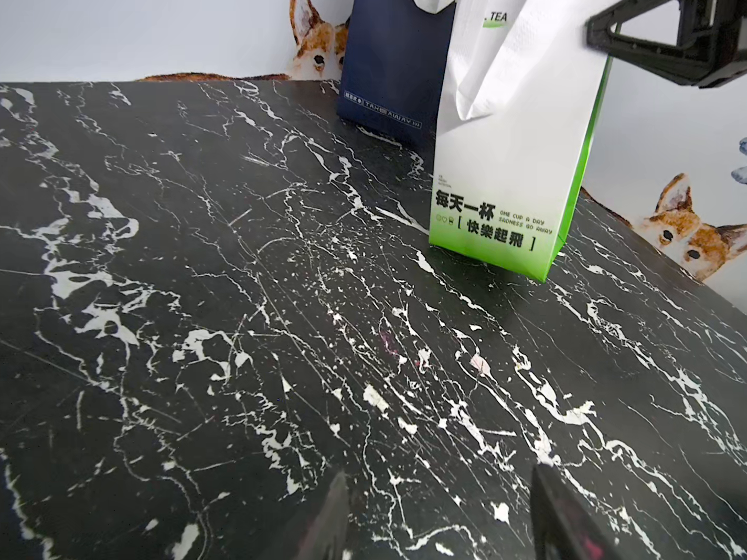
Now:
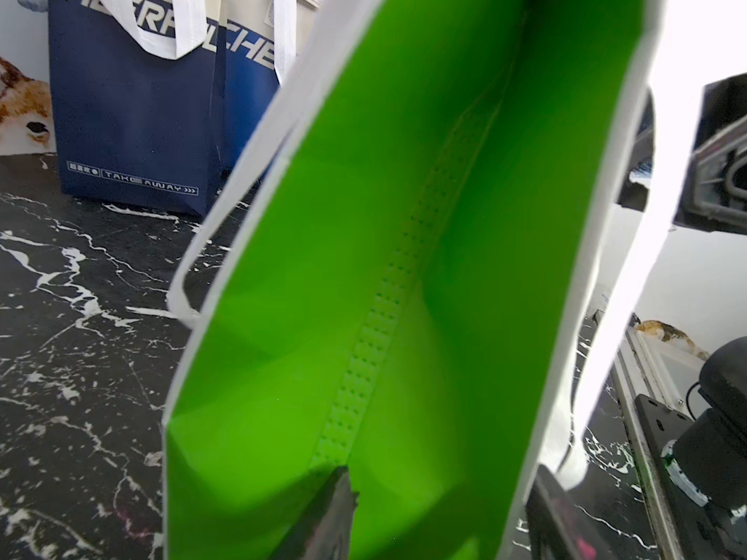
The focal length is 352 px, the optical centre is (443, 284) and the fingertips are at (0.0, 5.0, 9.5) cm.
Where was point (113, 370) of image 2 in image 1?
[372, 248]
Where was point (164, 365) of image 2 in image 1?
[399, 254]
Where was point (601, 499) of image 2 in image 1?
[728, 484]
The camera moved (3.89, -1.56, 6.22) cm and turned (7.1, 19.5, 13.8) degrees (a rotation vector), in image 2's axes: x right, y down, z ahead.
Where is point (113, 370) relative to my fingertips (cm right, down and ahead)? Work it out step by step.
Same point in image 1: (372, 248)
Lens distortion: small
Without the rotation = (372, 248) rotated by (-7.1, -19.5, -13.8) degrees = (231, 326)
Shift in x = 231 − 113 = 118 px
Pixels from centre = 231 − 443 = -212 px
Depth = (focal length × move right − pixels from centre × move ahead) / shift = (352 × 3.89 − (-212) × 6.22) / 118 = (1369.28 − (-1318.64)) / 118 = 2687.92 / 118 = 22.8 cm
Right of the camera ≈ -21.4 cm
Down from the camera ≈ 5.2 cm
From the fingertips = (right, down, depth) − fingertips = (-21.4, 5.2, 22.8) − (0.0, 5.0, 9.5) = (-21.4, 0.2, 13.3) cm
Between the fingers? no
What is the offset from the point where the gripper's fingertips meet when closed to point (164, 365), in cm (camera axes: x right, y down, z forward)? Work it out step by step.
Same point in image 1: (399, 254)
Lens distortion: small
Without the rotation = (399, 254) rotated by (-7.1, -19.5, -13.8) degrees = (266, 325)
Shift in x = 266 − 164 = 102 px
Pixels from centre = 266 − 443 = -177 px
Depth = (focal length × move right − pixels from centre × move ahead) / shift = (352 × 3.89 − (-177) × 6.22) / 102 = (1369.28 − (-1100.94)) / 102 = 2470.22 / 102 = 24.2 cm
Right of the camera ≈ -19.1 cm
Down from the camera ≈ 5.3 cm
From the fingertips = (right, down, depth) − fingertips = (-19.1, 5.3, 24.2) − (0.0, 5.0, 9.5) = (-19.1, 0.3, 14.7) cm
Between the fingers? no
